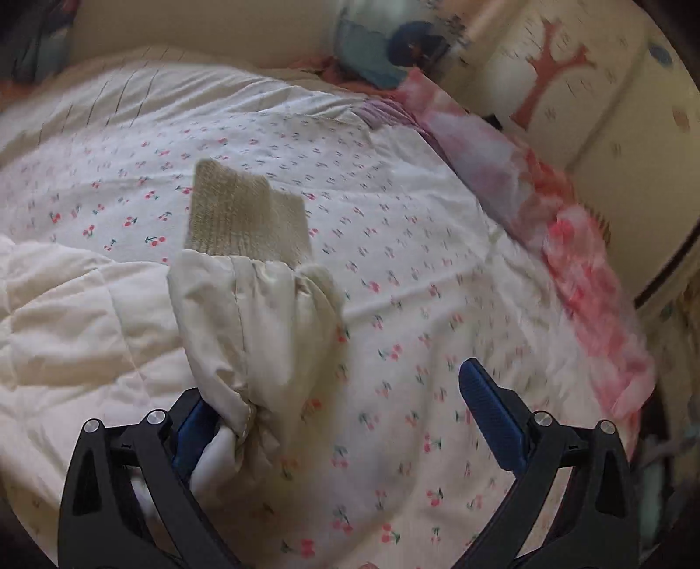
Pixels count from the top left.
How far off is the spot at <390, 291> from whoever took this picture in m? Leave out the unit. 0.260
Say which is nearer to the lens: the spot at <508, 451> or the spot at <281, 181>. spot at <508, 451>
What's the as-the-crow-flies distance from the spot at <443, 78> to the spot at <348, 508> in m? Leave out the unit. 1.341
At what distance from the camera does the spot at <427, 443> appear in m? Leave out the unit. 0.176
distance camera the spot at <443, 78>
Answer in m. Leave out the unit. 0.863
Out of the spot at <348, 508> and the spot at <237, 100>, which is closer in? spot at <348, 508>
